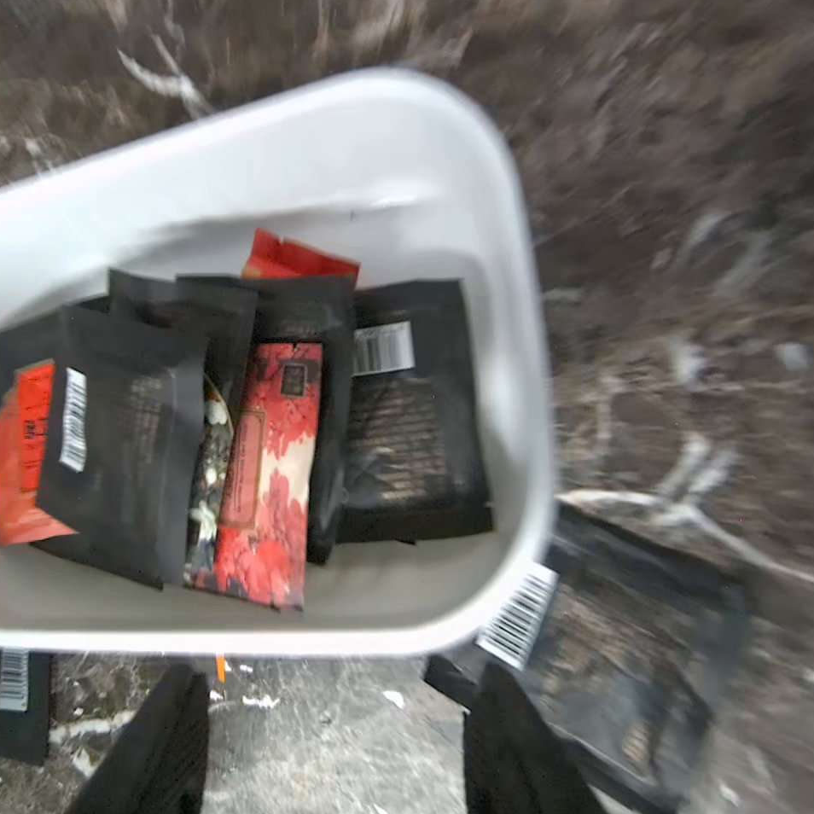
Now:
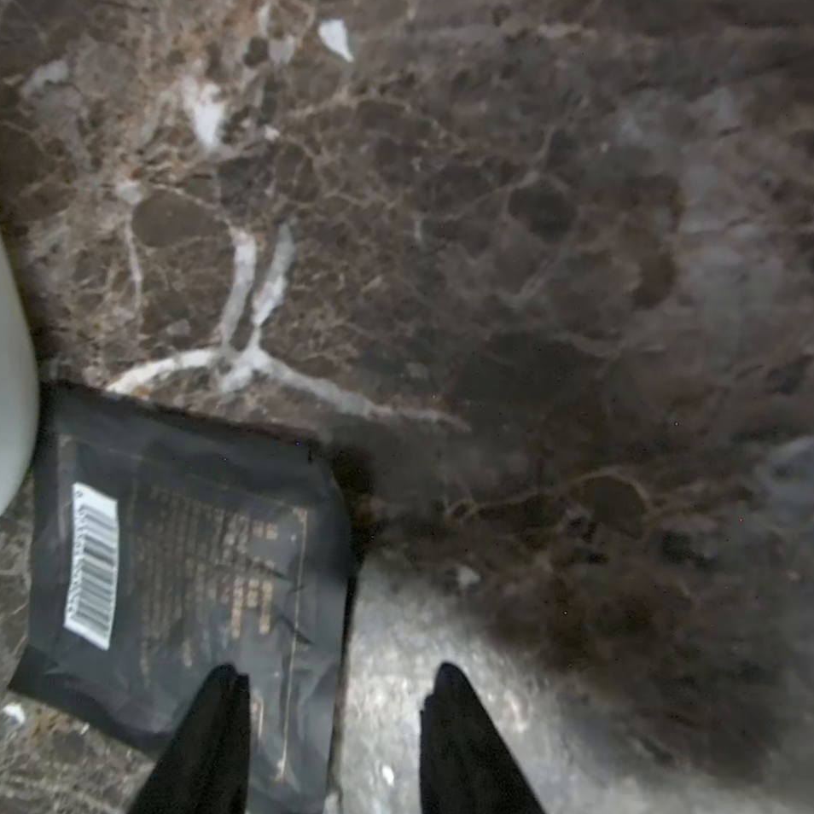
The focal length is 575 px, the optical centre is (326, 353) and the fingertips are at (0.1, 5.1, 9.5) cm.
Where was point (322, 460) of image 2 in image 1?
[736, 586]
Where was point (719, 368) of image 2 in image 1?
out of view
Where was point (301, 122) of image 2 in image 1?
[756, 389]
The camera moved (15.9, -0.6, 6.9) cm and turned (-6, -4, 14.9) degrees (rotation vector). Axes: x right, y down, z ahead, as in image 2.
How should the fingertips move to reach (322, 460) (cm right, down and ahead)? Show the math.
In image 1: (736, 586)
Lens distortion: small
Corrected for the turn = (736, 586) rotated by (6, 4, -14.9) degrees = (828, 410)
Disparity in x = 828 - 322 = 506 px
Pixels from centre = 828 - 326 = 502 px
Depth = (focal length × move right - pixels from centre × move ahead) / disparity = (575 × 15.9 - 502 × 6.9) / 506 = (9142.5 - 3463.8) / 506 = 5678.7 / 506 = 11.2 cm
Right of the camera ≈ -0.1 cm
Down from the camera ≈ 1.9 cm
Offset = (right, down, depth) - fingertips = (-0.1, 1.9, 11.2) - (0.1, 5.1, 9.5) = (-0.2, -3.2, 1.7) cm
Is that point where the fingertips would close? no
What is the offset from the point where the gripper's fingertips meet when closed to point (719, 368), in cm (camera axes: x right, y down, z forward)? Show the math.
In image 1: out of view, so can't triangulate
Depth ≈ 8.8 cm
Right of the camera = (x - centre x) × depth / focal length = (719 - 326) × 8.8 / 575 = 6.0 cm
Down from the camera = (y - centre y) × depth / focal length = (368 - 353) × 8.8 / 575 = 0.2 cm
Offset = (right, down, depth) - fingertips = (6.0, 0.2, 8.8) - (0.1, 5.1, 9.5) = (5.9, -4.9, -0.7) cm
Is that point where the fingertips would close? no
